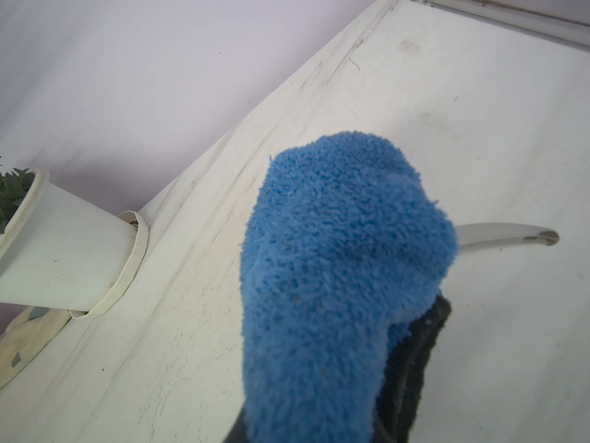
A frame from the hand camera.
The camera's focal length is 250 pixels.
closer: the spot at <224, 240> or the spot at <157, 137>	The spot at <224, 240>
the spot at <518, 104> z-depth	19 cm
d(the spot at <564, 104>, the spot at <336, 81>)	23 cm
